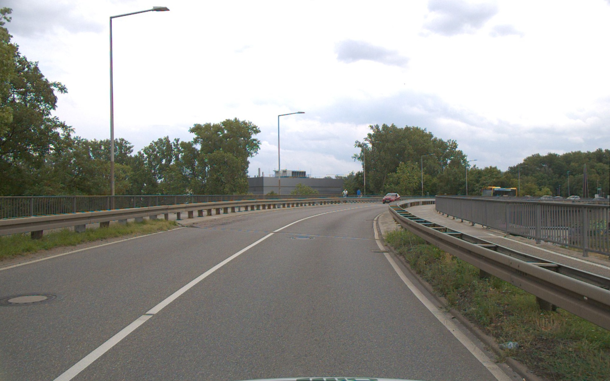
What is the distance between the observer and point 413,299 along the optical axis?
744 cm

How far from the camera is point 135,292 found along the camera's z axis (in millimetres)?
7546

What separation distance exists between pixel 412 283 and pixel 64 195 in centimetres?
1654

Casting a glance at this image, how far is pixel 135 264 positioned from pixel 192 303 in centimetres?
377

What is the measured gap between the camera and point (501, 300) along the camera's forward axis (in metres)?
6.35

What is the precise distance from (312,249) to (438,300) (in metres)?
6.24

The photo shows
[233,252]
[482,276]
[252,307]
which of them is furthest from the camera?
[233,252]

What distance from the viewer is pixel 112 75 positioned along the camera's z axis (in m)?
22.3

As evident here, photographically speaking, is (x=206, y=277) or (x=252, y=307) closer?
(x=252, y=307)

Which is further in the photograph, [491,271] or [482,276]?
[482,276]

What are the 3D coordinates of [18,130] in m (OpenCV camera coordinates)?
(-11.68, -2.18, 20.58)

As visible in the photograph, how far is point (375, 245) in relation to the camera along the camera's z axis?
1456cm

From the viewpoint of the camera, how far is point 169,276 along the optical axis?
29.2 ft

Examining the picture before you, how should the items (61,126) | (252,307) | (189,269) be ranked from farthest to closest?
(61,126)
(189,269)
(252,307)

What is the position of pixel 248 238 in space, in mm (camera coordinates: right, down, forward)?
(-1871, 1489, 15696)

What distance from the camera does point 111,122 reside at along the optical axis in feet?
72.7

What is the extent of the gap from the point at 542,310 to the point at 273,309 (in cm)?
324

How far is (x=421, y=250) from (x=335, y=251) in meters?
2.56

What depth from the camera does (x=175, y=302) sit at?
22.8 feet

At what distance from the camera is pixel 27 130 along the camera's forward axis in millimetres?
20348

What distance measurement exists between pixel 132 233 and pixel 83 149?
8.84 meters

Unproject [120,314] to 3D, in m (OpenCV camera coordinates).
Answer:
(-2.32, 1.48, 6.29)

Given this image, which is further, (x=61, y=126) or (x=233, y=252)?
(x=61, y=126)
